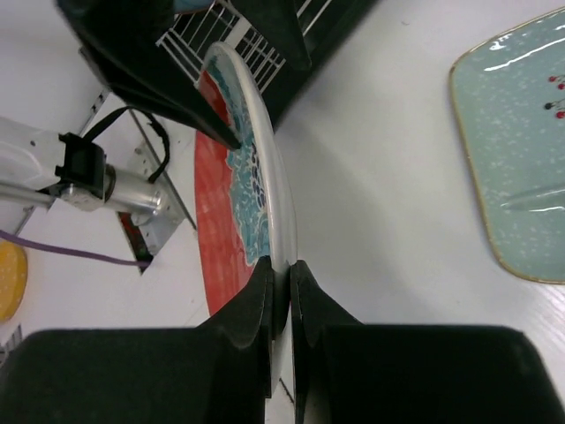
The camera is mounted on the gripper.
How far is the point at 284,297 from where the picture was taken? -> I'd say 12.8 centimetres.
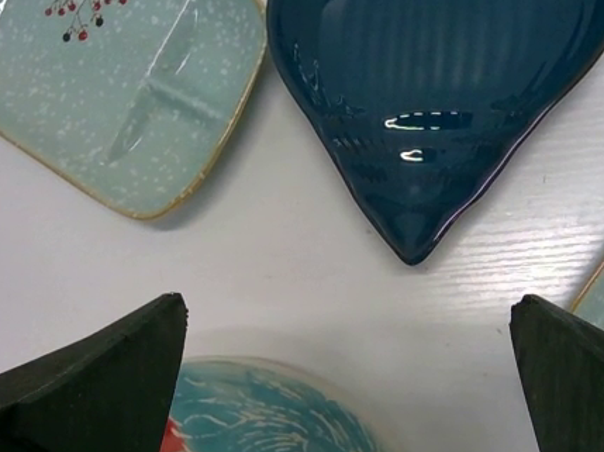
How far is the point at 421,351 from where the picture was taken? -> I'd say 25.0 centimetres.
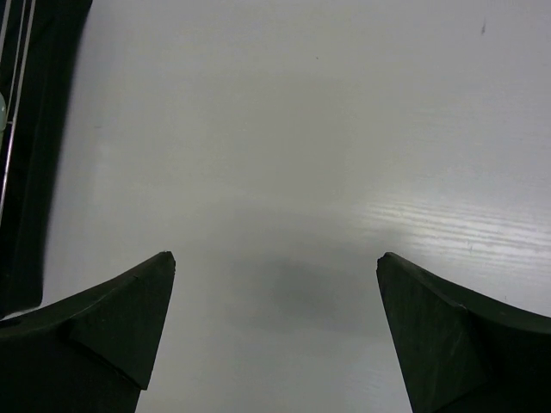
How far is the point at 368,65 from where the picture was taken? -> I'd say 31.5 centimetres.
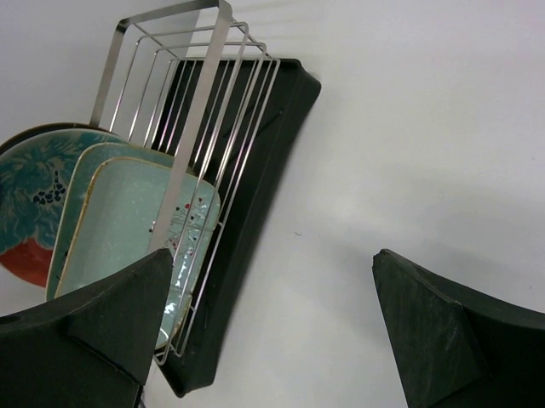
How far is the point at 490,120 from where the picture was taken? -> I'd say 25.7 centimetres.
